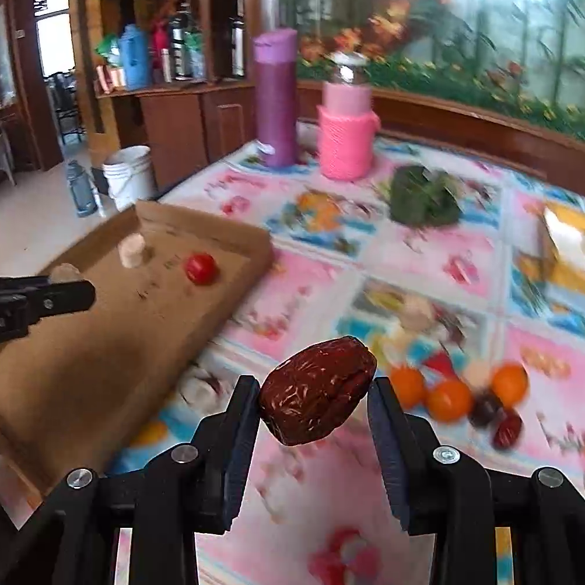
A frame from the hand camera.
> Of the purple flask at (275, 49) and the yellow box, which has the smaller depth?
The yellow box.
> Estimate the wrinkled dark date at (311, 393)'s real width, not how big it looks in the image. Answer in inches. Round it. Write numbers in words.
One inch.
